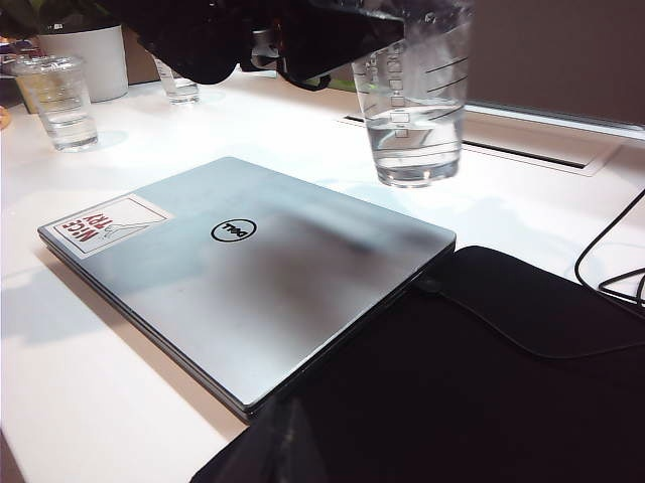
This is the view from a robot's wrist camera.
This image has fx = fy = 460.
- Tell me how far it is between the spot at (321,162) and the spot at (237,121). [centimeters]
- Around 25.2 centimeters.
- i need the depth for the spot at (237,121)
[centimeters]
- Around 77.1 centimeters.
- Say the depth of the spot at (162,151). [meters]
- Around 0.664 meters.
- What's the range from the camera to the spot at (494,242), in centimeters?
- Around 40.5 centimeters.
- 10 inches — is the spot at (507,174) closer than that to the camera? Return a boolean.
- False
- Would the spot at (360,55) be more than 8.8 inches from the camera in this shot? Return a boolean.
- True
